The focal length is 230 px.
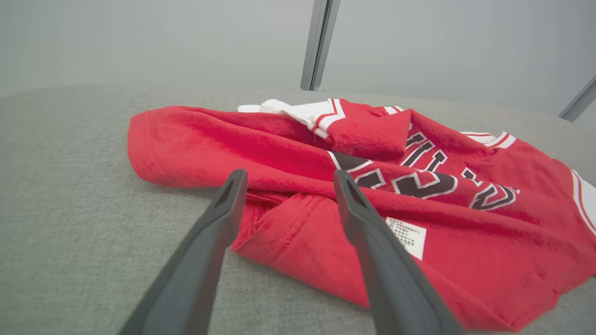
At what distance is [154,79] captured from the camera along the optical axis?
58.4cm

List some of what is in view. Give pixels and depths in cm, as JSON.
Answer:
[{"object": "folded red hem", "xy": [288, 232], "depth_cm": 13.6}, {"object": "white label", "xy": [407, 237], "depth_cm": 15.1}]

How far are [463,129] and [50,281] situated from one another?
0.42 metres

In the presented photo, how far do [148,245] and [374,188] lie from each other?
0.17 metres

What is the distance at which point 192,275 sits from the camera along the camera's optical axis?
6.0cm

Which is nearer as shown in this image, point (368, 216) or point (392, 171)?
point (368, 216)

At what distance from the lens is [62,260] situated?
12.7 cm

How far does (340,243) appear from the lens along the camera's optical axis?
136 millimetres

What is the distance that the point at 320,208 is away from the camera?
0.498ft

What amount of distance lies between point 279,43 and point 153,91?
14.75 inches

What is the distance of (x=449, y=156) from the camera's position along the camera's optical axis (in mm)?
236

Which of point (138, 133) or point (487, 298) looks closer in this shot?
point (487, 298)

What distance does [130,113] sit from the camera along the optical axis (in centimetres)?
25.4

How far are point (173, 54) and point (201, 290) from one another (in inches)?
25.32

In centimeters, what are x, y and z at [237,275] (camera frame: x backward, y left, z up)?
(-13.4, 3.5, -6.7)

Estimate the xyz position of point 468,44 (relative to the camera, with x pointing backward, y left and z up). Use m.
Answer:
(-0.656, -0.509, 0.346)

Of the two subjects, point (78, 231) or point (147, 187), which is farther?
point (147, 187)

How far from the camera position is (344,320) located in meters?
0.12
